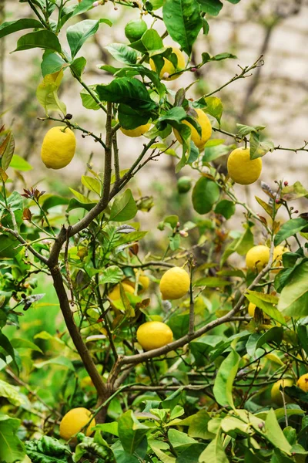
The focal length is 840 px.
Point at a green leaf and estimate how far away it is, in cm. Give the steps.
Location: (127, 93)
Endpoints: (97, 86), (155, 103)
Size in the image = √((155 - 97)² + (103 - 86)²) = 60 px
Real size ≈ 9.9 cm
Distance from the camera = focal length × real size / size in the image = 840 × 9.9 / 60 = 138.6 cm
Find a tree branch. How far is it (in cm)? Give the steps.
Location: (200, 330)
Endpoints: (120, 364), (271, 265)
Size in the image = √((271 - 120)² + (364 - 265)²) = 181 px
Real size ≈ 36.4 cm
Distance from the camera = focal length × real size / size in the image = 840 × 36.4 / 181 = 168.9 cm
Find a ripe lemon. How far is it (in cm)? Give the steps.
Location: (58, 147)
Endpoints: (51, 168), (65, 127)
Size in the image = √((65 - 51)² + (168 - 127)²) = 43 px
Real size ≈ 8.0 cm
Distance from the camera = focal length × real size / size in the image = 840 × 8.0 / 43 = 156.3 cm
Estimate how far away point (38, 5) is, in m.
1.45
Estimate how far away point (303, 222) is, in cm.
147.8
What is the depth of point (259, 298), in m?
1.51
